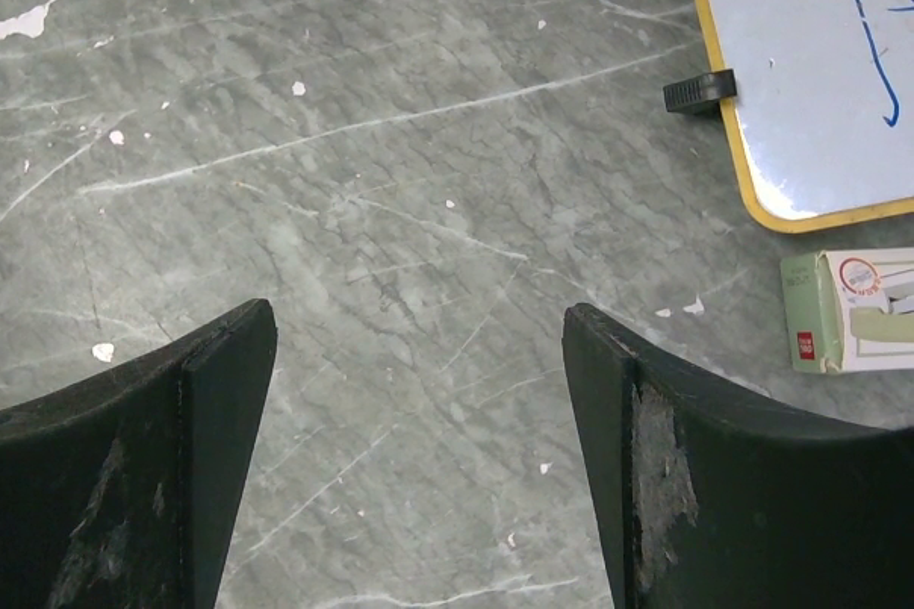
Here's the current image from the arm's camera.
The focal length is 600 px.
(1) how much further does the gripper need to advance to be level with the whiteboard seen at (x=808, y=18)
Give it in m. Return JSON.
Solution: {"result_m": 0.164}
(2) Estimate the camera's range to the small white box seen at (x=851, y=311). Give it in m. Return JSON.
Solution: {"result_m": 0.255}
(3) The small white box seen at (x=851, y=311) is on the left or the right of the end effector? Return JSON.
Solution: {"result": "right"}
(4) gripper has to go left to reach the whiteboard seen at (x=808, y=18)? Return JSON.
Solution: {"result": false}
